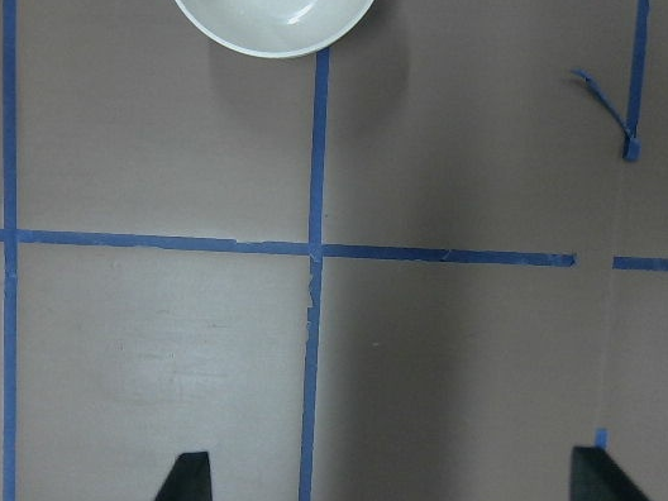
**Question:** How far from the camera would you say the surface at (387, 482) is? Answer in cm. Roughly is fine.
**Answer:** 48

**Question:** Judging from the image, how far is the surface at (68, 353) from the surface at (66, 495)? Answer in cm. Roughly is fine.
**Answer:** 12

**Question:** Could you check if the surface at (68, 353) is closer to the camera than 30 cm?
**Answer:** no

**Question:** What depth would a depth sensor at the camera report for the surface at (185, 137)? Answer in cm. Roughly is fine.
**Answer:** 46

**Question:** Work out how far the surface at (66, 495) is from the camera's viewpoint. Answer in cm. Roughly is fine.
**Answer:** 48

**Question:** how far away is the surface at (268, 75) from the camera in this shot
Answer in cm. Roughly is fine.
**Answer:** 45

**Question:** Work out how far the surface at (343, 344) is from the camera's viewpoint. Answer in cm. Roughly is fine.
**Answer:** 47

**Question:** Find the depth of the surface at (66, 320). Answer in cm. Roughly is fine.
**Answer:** 47

